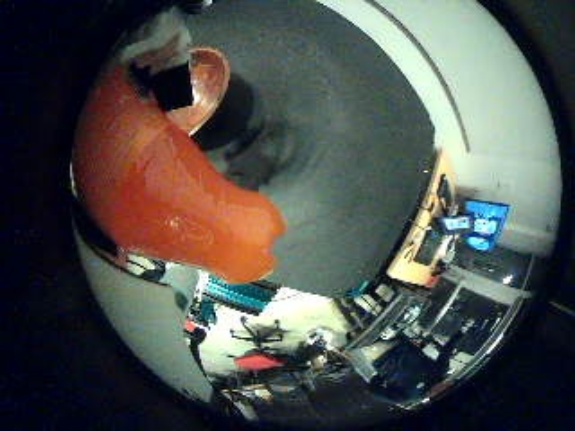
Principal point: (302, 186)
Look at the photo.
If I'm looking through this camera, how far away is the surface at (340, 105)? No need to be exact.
13 inches
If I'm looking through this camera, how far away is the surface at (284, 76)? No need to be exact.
11 inches
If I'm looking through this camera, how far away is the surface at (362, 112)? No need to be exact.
14 inches
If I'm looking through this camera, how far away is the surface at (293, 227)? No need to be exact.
12 inches
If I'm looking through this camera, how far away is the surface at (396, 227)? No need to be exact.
16 inches
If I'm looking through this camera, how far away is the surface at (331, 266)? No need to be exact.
13 inches
